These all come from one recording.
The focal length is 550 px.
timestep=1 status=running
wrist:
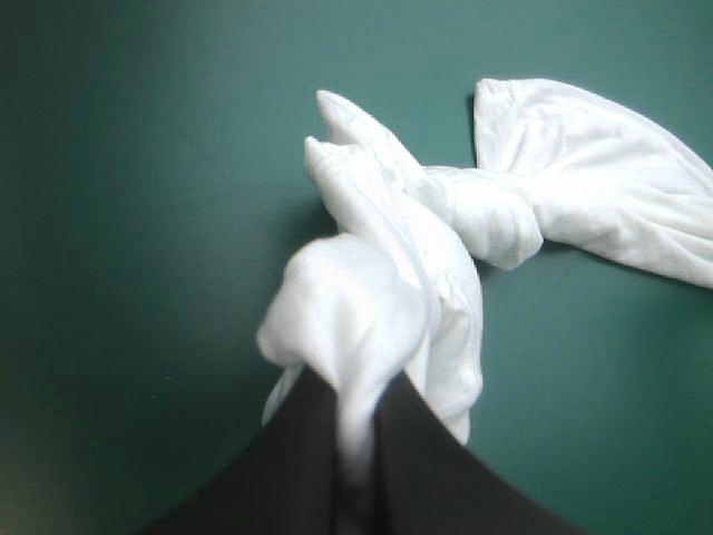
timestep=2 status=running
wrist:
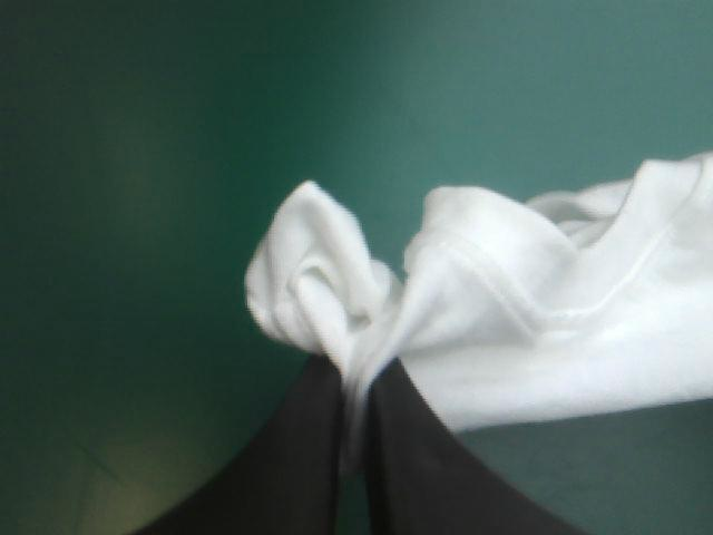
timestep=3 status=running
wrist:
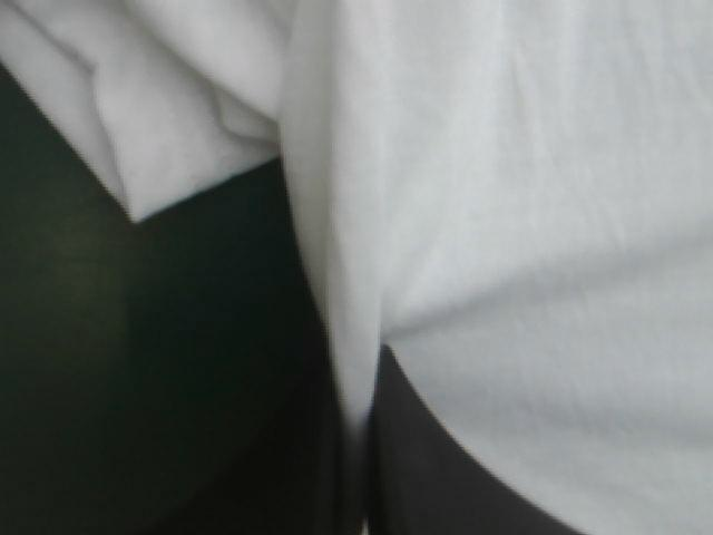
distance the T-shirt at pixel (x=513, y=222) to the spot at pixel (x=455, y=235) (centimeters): 1.2
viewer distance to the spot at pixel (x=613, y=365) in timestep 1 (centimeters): 40.1
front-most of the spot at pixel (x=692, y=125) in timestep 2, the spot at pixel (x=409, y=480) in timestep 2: spot at pixel (x=409, y=480) in timestep 2
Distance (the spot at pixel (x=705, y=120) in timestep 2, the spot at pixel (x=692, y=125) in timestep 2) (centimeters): 1.0
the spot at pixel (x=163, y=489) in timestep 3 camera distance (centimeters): 12.4
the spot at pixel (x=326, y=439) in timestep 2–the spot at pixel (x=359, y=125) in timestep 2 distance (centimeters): 31.3
